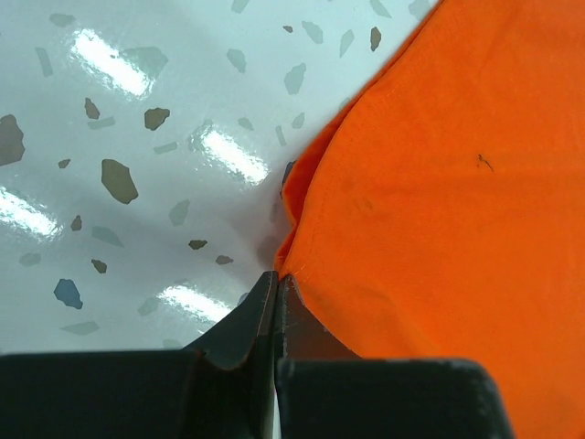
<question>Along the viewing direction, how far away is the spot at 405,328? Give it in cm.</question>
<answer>25.9 centimeters</answer>
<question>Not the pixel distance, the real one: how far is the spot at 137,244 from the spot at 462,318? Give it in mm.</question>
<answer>248 millimeters</answer>
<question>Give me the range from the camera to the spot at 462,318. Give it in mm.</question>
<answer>285 millimeters</answer>
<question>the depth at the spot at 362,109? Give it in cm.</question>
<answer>20.2 centimeters</answer>
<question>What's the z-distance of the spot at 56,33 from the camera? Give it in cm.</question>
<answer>14.0 centimeters</answer>
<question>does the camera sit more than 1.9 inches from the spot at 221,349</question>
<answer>Yep</answer>
